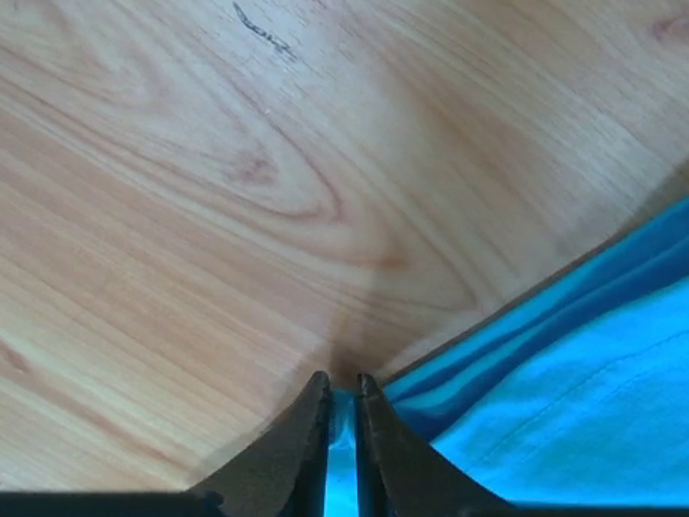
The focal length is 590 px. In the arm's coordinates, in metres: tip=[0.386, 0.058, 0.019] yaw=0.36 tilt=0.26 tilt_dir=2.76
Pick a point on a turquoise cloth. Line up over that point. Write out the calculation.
Turquoise cloth: at (653, 380)
Going straight down, the gripper lands at: (347, 370)
Gap right in the picture ≈ 0.068 m
Gap up in the picture ≈ 0.021 m
Picture right, in the arm's axes = (cos(yaw), sin(yaw)) = (cos(0.36), sin(0.36)) = (0.936, 0.352)
Picture up, in the arm's axes = (-sin(yaw), cos(yaw)) = (-0.352, 0.936)
Move = gap right * picture right + gap up * picture up = 0.068 * (0.936, 0.352) + 0.021 * (-0.352, 0.936) = (0.056, 0.044) m
New position = tip + move = (0.386, 0.058) + (0.056, 0.044) = (0.442, 0.102) m
Length of the move = sqrt(0.056^2 + 0.044^2) = 0.071 m
Lined up before the move (within 0.02 m)? 0.071 >= 0.02, so no
